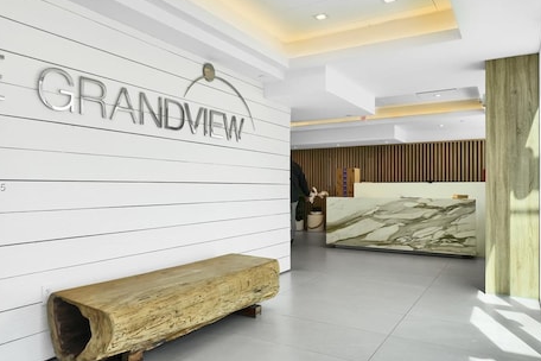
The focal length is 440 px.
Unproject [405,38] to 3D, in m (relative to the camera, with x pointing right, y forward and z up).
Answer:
(1.42, 4.86, 1.51)

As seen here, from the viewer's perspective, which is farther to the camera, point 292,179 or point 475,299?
point 292,179

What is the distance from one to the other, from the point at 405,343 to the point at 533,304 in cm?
210

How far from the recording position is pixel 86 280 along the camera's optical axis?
328 cm

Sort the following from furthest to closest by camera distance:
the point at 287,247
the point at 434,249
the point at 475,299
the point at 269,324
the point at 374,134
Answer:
the point at 374,134
the point at 434,249
the point at 287,247
the point at 475,299
the point at 269,324

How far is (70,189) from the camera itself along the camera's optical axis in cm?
318

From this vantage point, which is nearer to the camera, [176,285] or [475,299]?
[176,285]

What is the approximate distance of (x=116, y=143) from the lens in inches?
141

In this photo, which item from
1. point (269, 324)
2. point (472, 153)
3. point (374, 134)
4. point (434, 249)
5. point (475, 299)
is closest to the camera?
point (269, 324)

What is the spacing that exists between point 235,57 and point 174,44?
2.43 ft

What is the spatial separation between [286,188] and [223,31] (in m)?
2.88

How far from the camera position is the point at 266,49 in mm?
5028

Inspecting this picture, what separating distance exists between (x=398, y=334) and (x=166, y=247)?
2175 millimetres

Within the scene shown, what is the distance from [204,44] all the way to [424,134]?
9.52m

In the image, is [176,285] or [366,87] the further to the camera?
[366,87]

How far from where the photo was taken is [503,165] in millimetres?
5099

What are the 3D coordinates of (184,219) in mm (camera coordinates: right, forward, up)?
(-873, 4376, -390)

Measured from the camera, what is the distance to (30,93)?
2932 mm

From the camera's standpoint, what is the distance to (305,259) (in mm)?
7500

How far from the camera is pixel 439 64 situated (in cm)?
548

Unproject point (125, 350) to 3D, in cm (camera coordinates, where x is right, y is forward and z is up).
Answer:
(-92, 270, -108)

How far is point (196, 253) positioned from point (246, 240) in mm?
1067

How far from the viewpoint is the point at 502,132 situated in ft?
16.7
